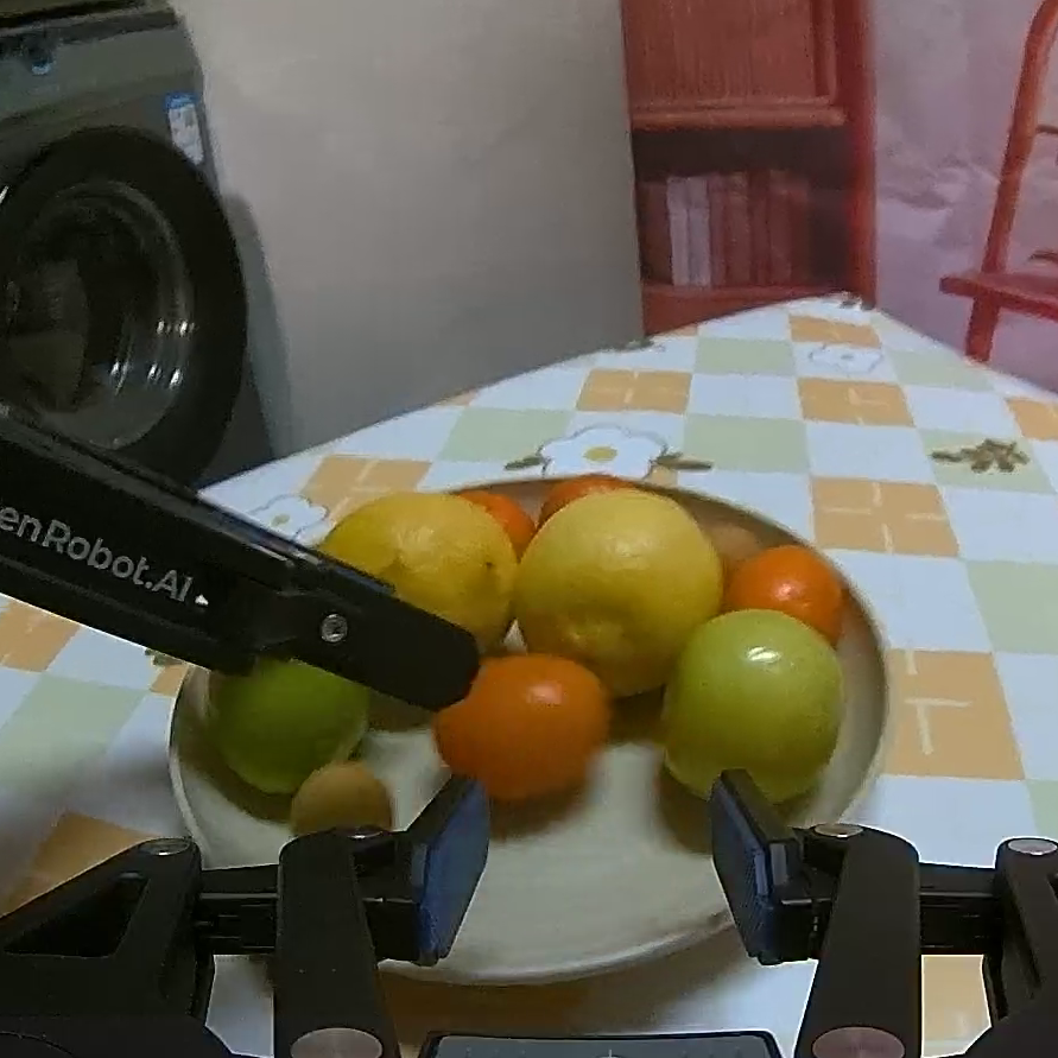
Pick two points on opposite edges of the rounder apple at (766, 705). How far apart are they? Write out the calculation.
Physical size: about 4.1 cm
Opposite edges: (665, 699), (841, 710)
Apparent size = sqrt((841 - 665)^2 + (710 - 699)^2) = 176 px
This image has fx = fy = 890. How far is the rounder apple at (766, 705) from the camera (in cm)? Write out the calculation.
Distance from the camera = focal length * physical size / apparent size = 890 * 4.1 / 176 = 20.7 cm
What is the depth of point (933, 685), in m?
0.26
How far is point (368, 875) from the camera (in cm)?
9.8
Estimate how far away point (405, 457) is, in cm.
40.0
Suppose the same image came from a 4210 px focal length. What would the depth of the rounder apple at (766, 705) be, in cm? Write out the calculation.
Distance from the camera = focal length * physical size / apparent size = 4210 * 4.1 / 176 = 98.1 cm
